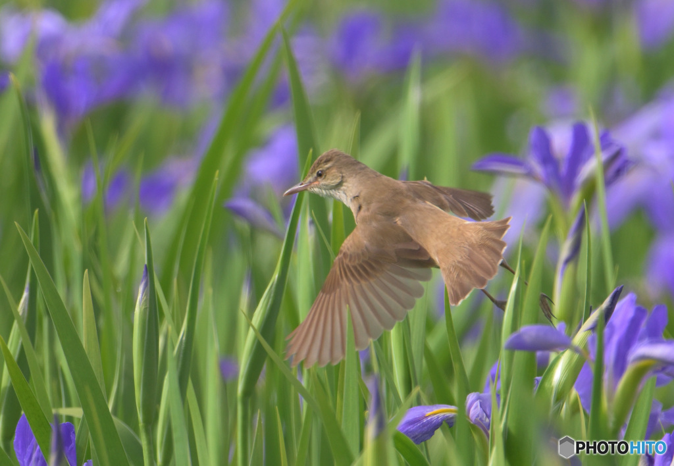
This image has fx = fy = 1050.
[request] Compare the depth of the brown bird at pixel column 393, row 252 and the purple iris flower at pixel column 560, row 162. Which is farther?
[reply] The purple iris flower
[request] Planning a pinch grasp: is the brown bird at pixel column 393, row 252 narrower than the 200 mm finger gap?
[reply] Yes
